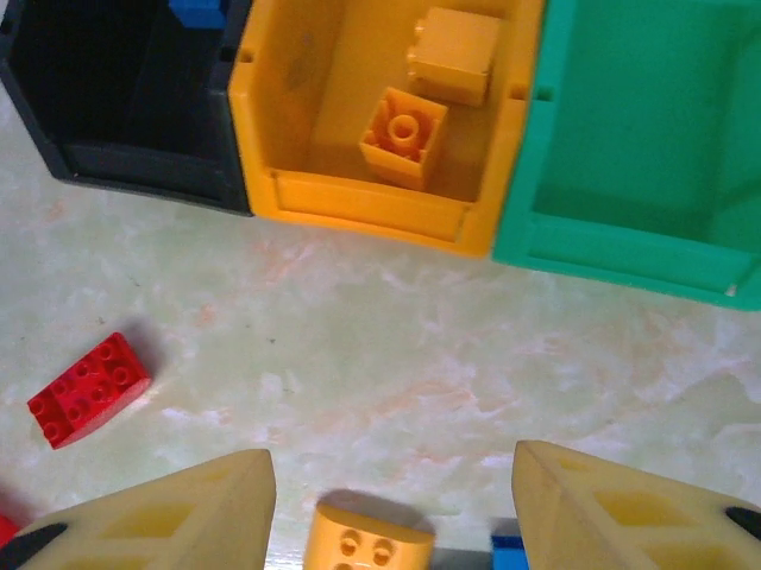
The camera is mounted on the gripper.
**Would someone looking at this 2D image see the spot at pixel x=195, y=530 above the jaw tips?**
no

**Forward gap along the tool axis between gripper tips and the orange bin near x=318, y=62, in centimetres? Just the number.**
21.1

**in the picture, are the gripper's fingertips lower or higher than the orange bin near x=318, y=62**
lower

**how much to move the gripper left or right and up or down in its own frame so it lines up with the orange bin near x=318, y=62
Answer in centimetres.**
3.8 to the left and 7.8 up

